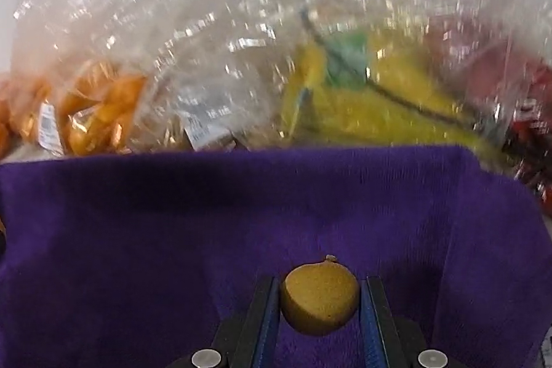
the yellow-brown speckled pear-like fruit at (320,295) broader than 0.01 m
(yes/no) yes
